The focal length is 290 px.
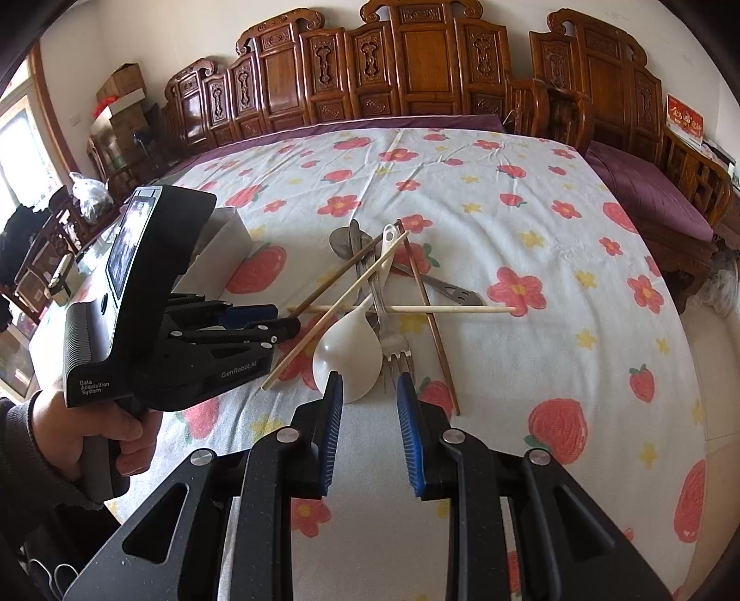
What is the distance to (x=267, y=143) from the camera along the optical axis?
1.054m

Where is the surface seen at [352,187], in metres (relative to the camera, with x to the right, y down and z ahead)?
(-0.022, -0.178, 0.381)

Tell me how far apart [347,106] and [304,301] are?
121.3cm

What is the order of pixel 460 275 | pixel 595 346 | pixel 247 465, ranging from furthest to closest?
pixel 460 275, pixel 595 346, pixel 247 465

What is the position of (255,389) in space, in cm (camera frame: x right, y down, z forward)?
(-9.0, 6.1, 20.9)

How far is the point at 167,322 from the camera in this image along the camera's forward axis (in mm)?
144

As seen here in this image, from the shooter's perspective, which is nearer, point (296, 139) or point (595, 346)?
point (595, 346)

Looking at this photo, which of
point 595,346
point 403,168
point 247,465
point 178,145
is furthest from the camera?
point 178,145

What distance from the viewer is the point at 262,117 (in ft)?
3.815

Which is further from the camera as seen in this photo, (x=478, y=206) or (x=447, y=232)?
(x=478, y=206)

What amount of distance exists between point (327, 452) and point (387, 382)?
0.124 metres

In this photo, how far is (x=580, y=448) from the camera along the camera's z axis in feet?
0.451

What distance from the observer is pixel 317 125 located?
42.53 inches

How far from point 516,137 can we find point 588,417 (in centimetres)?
58.0

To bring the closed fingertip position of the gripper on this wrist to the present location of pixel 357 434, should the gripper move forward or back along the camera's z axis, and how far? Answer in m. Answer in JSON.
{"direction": "forward", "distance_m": 0.048}

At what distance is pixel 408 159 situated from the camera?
422 mm

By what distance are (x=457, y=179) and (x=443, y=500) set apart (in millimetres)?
382

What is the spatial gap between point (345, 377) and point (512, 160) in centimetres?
45.1

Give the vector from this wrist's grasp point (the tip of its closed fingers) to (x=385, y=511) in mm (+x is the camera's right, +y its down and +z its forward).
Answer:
(9, 84, 13)

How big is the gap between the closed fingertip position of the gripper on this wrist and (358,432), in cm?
6.6

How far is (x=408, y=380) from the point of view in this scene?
0.117 metres

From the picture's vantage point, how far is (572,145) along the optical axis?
1.686ft

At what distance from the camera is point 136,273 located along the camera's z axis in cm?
8.8

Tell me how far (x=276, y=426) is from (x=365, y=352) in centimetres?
8.6

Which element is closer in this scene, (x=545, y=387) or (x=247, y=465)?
(x=247, y=465)

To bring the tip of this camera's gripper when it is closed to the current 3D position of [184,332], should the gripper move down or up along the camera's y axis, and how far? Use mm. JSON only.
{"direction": "up", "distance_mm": 25}

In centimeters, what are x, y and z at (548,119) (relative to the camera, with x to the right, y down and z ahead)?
(43.1, -45.9, 46.0)
